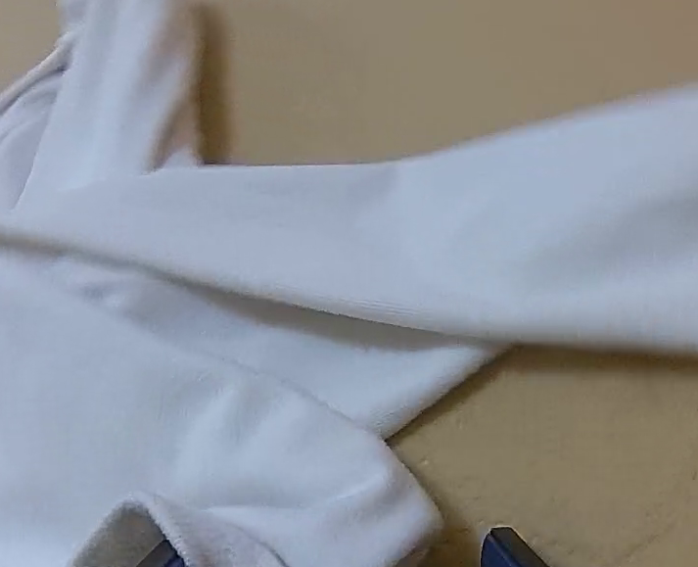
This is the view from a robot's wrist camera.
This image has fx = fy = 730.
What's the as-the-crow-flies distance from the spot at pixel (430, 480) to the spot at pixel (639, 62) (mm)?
Roughly 142 mm
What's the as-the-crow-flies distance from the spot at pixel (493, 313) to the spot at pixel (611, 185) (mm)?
Roughly 46 mm
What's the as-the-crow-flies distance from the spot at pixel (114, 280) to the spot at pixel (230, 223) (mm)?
Roughly 43 mm
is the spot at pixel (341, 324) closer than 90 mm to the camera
No
